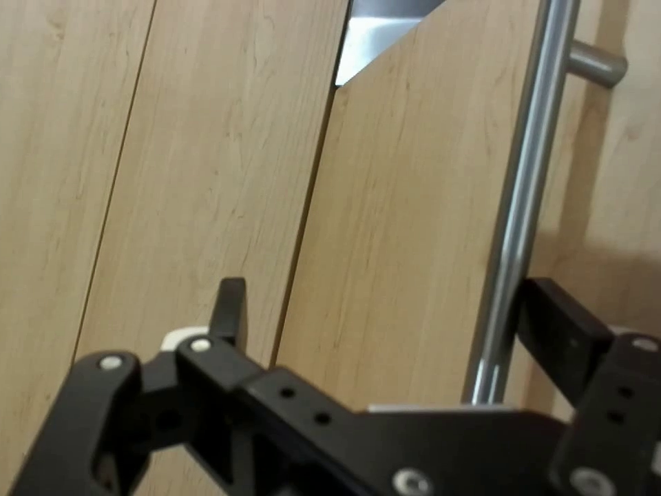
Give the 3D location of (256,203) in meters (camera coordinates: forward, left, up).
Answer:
(0.512, 0.076, 0.046)

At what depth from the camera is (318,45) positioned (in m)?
0.51

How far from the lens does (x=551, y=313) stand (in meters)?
0.15

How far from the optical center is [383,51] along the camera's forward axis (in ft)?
1.59

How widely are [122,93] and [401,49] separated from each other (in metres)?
0.34

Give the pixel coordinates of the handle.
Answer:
(526, 178)

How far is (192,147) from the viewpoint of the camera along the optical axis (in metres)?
0.55

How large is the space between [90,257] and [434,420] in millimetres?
574

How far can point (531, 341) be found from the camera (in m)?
0.16

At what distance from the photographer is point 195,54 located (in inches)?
22.32

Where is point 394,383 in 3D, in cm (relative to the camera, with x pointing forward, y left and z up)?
(43.8, -5.4, -11.6)

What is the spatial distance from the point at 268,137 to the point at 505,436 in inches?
18.14

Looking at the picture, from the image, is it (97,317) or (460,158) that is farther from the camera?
(97,317)

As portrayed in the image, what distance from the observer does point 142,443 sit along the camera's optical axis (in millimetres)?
108

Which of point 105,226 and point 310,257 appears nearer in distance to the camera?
point 310,257

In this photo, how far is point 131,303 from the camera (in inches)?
21.68

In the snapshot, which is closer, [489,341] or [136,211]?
[489,341]

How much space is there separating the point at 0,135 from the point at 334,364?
576 mm
